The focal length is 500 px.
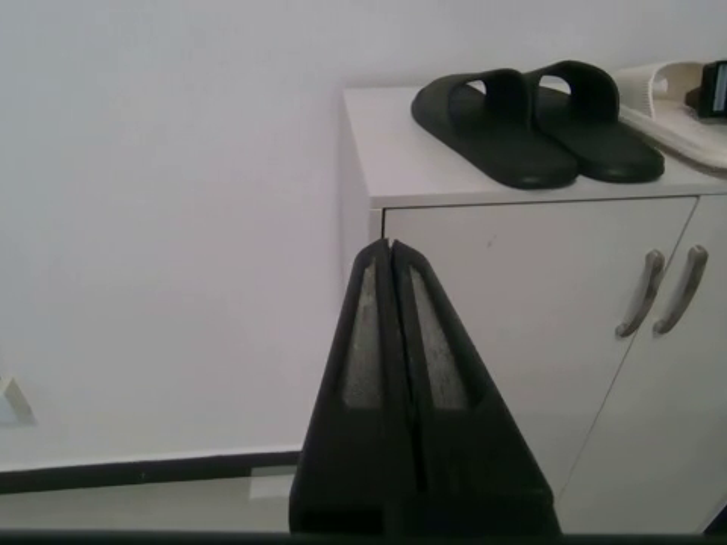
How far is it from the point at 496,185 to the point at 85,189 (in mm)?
497

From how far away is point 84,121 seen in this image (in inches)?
21.71

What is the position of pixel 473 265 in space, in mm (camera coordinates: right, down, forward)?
(83, -5, 379)

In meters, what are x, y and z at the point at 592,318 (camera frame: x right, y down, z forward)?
(0.200, 0.040, 0.435)

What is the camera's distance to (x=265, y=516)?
0.877 m

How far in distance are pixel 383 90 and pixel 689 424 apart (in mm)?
501

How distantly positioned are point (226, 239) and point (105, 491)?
588 mm

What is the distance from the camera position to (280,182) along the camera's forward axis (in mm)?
618

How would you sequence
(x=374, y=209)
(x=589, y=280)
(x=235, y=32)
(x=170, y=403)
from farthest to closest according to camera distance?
(x=170, y=403) → (x=235, y=32) → (x=589, y=280) → (x=374, y=209)

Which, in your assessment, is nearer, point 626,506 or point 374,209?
point 374,209

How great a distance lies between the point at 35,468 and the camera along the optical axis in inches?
33.91

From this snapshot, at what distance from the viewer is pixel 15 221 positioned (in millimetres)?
605

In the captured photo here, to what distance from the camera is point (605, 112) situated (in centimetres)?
43.8

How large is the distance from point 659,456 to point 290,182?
54.9 cm

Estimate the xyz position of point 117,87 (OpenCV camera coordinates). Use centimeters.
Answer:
(-27.0, -20.4, 53.6)

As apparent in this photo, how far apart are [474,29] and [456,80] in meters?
0.180

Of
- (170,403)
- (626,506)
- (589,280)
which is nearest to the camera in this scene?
(589,280)

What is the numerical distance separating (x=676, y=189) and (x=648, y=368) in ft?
0.652

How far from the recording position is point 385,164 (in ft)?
1.228

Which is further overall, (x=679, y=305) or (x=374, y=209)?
(x=679, y=305)

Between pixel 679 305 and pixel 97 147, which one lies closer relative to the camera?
pixel 679 305

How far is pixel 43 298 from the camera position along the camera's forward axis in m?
0.672

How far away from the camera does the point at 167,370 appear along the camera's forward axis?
76.8 centimetres
